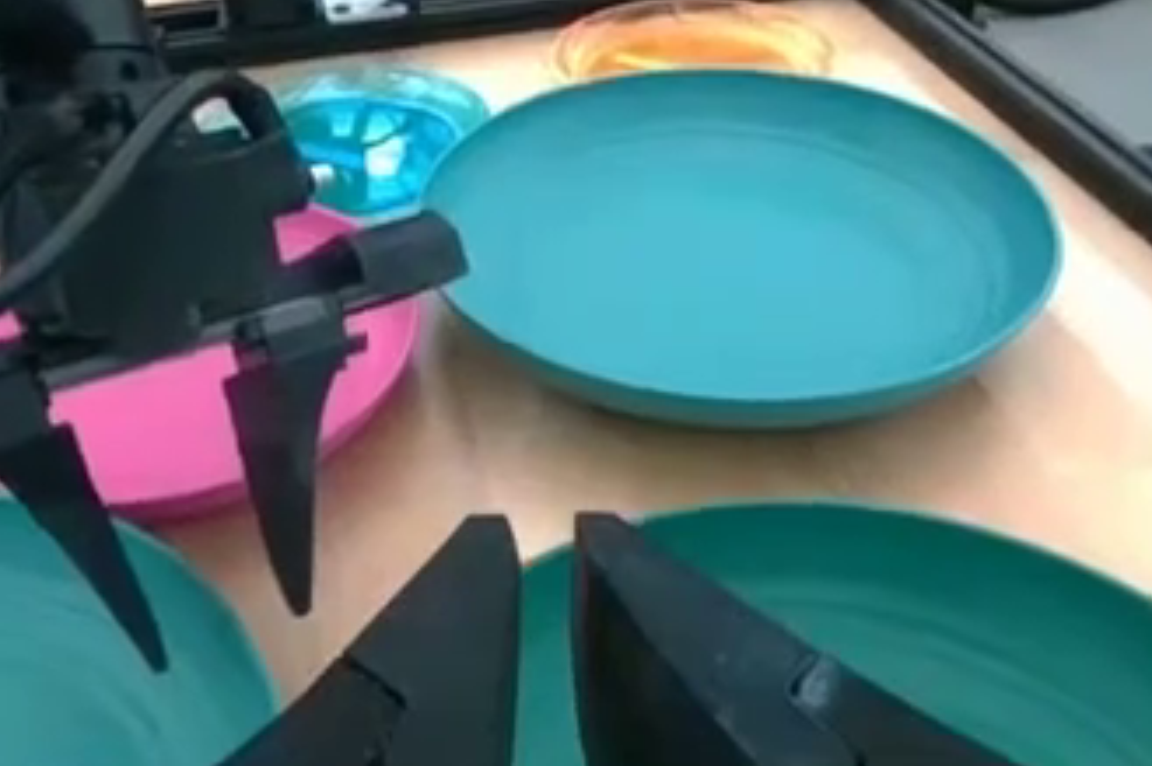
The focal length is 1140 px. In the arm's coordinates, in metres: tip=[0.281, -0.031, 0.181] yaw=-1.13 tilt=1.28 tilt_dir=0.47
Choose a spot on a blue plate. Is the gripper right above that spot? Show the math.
Blue plate: pixel (765, 246)
Where the gripper would land: below the image
Error right in the image: about 0.116 m
Error up in the image: about 0.342 m
Image right, in the arm's axes = (cos(yaw), sin(yaw)) = (cos(-1.13), sin(-1.13)) = (0.427, -0.904)
Image up, in the arm's axes = (-sin(yaw), cos(yaw)) = (0.904, 0.427)
Move = error right * image right + error up * image up = 0.116 * (0.427, -0.904) + 0.342 * (0.904, 0.427) = (0.359, 0.041) m
Goal = tip + move = (0.281, -0.031) + (0.359, 0.041) = (0.640, 0.010) m
Length of the move = sqrt(0.359^2 + 0.041^2) = 0.361 m
Lined up (within 0.02 m)? 0.361 >= 0.02, so no
